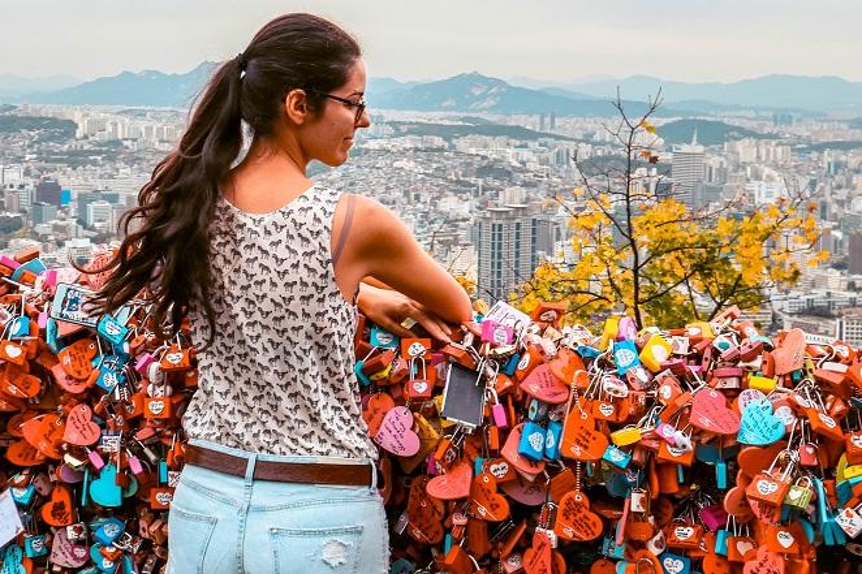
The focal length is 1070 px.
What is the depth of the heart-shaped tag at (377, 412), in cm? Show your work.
Edges: (393, 397), (368, 433)
True size: about 8.8 cm
Apparent size = sqrt((393 - 368)^2 + (433 - 397)^2) = 44 px
Depth = focal length * true size / apparent size = 1070 * 8.8 / 44 = 214.0 cm
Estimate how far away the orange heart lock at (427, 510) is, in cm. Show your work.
Edges: (423, 476), (423, 544)
True size: about 13.9 cm
Apparent size = 544 - 476 = 68 px
Depth = focal length * true size / apparent size = 1070 * 13.9 / 68 = 218.7 cm
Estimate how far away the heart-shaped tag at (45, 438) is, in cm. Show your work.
Edges: (48, 412), (48, 458)
True size: about 10.5 cm
Apparent size = 458 - 412 = 46 px
Depth = focal length * true size / apparent size = 1070 * 10.5 / 46 = 244.2 cm
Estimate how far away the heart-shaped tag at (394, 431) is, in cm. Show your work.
Edges: (398, 406), (398, 456)
True size: about 10.0 cm
Apparent size = 456 - 406 = 50 px
Depth = focal length * true size / apparent size = 1070 * 10.0 / 50 = 214.0 cm
